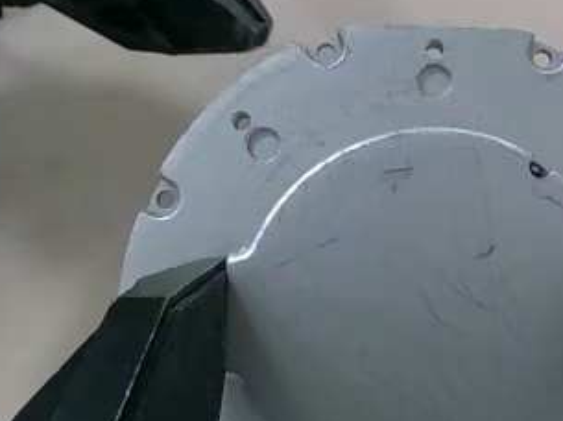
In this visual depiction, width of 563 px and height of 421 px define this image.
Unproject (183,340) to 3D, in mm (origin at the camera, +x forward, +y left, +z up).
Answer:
(82, 11, -14)

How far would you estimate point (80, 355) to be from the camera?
2.88 inches

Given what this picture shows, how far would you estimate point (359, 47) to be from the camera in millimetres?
102

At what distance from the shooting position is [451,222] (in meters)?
0.097

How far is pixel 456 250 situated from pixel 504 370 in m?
0.017

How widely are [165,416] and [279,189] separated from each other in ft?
0.127

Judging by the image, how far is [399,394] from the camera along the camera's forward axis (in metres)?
0.095

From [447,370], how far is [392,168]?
0.028 m

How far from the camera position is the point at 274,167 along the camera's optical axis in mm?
102

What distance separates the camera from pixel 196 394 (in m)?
0.086

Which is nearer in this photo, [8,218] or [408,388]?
[408,388]

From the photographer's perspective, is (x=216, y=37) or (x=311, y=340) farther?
(x=216, y=37)

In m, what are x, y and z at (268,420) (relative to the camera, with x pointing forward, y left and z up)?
(0.098, 0.002, -0.028)

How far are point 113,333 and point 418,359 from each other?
4.0 centimetres

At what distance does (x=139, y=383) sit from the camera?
69mm

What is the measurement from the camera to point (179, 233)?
0.103 meters

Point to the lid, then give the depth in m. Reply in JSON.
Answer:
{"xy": [438, 360], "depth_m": 0.095}

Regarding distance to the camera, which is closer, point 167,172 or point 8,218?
point 167,172
